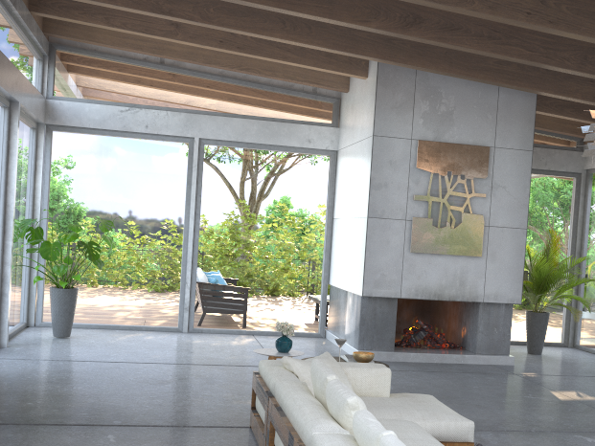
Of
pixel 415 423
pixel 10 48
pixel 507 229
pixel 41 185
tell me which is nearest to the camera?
pixel 415 423

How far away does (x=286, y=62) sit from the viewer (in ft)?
34.3

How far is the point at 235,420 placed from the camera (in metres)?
6.48

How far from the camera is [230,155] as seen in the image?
1198 centimetres

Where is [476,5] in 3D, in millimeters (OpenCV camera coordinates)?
(1514, -1838, 7186)

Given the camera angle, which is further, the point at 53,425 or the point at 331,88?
the point at 331,88

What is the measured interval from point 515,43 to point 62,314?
613cm

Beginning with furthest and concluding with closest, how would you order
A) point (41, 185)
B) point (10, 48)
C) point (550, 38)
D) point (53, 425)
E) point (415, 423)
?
1. point (41, 185)
2. point (10, 48)
3. point (550, 38)
4. point (53, 425)
5. point (415, 423)

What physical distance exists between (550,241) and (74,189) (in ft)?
22.7

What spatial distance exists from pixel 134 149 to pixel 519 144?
5130 mm

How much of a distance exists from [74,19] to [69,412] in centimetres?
523

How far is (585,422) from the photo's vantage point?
7056 millimetres

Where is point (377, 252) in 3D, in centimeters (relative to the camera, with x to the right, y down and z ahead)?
(95, 35, 1008)

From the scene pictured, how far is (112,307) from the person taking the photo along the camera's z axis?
11.7 metres

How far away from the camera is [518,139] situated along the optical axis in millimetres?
10363

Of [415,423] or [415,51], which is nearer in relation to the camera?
[415,423]

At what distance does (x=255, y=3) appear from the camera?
808cm

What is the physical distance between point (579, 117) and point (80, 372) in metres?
6.98

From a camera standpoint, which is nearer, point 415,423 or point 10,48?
point 415,423

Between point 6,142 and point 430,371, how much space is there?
5.27 metres

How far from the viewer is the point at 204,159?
11924 mm

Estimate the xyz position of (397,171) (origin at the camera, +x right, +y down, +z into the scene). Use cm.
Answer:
(119, -61, 1012)

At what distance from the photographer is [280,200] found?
476 inches
